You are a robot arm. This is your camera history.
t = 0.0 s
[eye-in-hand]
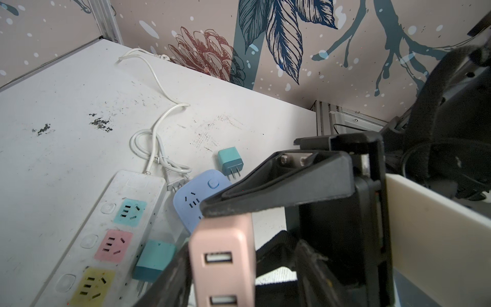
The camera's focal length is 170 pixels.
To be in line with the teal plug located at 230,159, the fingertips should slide 2.5 centimetres to the left.
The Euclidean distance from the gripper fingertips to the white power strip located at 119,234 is 22.9 centimetres.
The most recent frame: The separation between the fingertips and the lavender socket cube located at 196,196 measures 21.0 centimetres.
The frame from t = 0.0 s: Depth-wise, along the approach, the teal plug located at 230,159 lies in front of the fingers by 24.1 centimetres.
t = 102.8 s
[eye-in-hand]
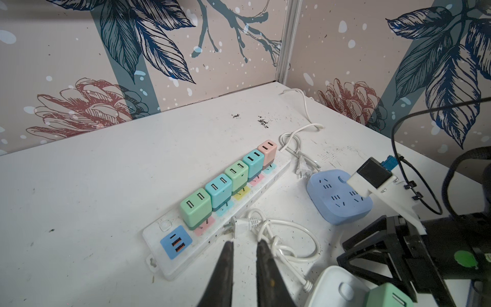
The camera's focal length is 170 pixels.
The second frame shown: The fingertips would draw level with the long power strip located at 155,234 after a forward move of 11.6 centimetres.
